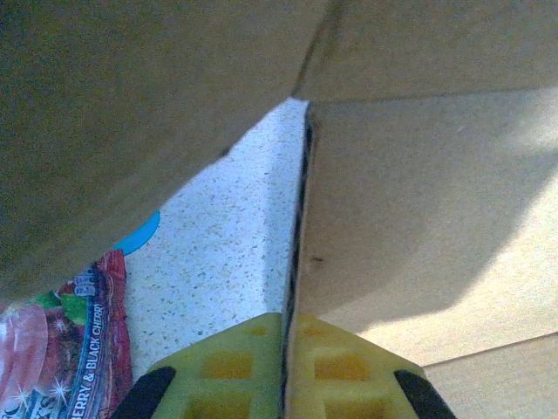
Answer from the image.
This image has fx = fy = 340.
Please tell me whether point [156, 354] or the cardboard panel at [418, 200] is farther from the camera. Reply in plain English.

Given point [156, 354] and the cardboard panel at [418, 200], the farther one from the lens is point [156, 354].

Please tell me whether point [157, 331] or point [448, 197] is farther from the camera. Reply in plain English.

Given point [157, 331] and point [448, 197], the farther one from the lens is point [157, 331].

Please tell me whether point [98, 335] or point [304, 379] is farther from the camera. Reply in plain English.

Given point [98, 335] and point [304, 379], the farther one from the lens is point [98, 335].

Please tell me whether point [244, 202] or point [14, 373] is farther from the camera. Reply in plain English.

Given point [244, 202] and point [14, 373], the farther one from the lens is point [244, 202].

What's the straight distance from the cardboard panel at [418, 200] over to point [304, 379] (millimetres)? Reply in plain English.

The Euclidean distance from the cardboard panel at [418, 200] to point [304, 379] measures 47 mm.

